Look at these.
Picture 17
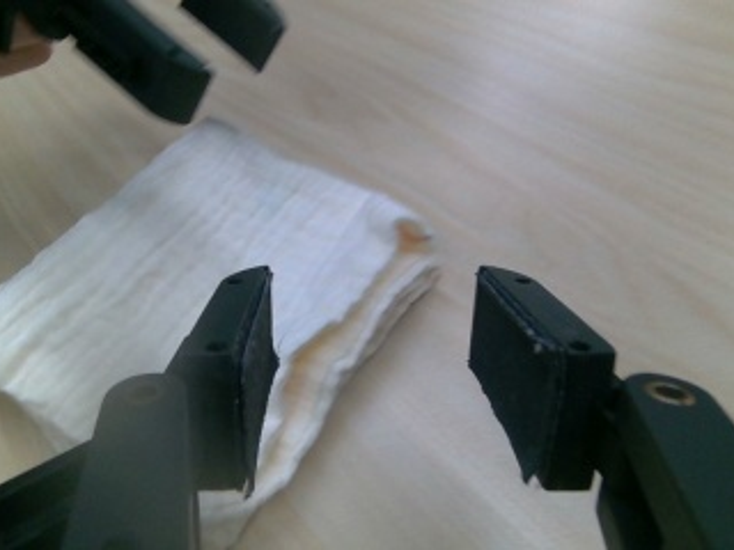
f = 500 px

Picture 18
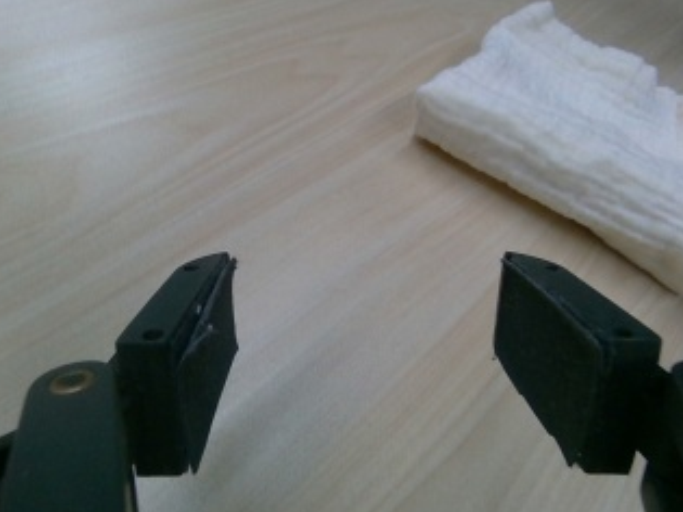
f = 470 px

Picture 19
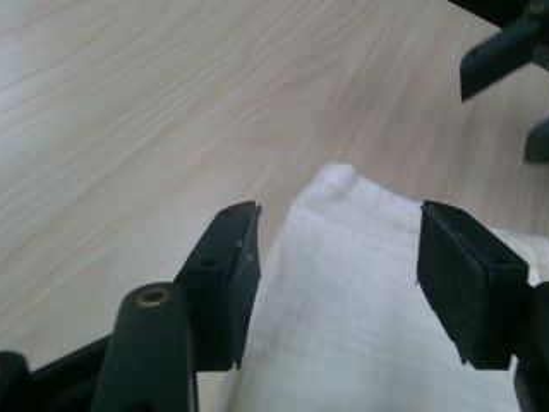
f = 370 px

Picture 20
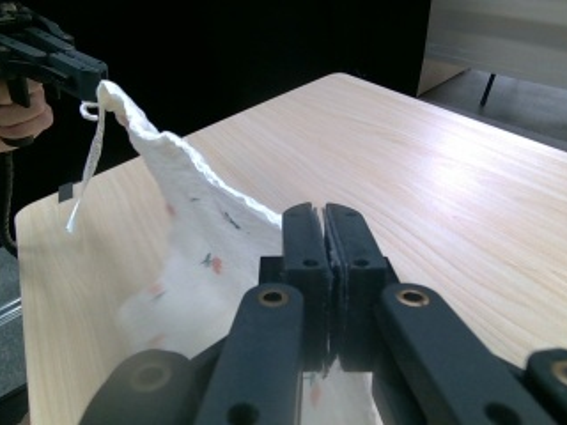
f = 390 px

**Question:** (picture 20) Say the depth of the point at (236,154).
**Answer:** about 574 millimetres

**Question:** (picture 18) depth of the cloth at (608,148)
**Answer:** about 214 millimetres

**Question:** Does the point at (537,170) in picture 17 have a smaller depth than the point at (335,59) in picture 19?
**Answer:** yes

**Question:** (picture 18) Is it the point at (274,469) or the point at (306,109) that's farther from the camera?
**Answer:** the point at (306,109)

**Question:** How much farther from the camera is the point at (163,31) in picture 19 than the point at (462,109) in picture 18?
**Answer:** 40 millimetres

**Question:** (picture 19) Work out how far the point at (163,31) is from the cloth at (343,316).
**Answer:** about 220 millimetres

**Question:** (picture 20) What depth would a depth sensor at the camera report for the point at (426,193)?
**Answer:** about 435 millimetres

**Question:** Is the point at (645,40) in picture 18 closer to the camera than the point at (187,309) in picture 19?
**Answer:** no

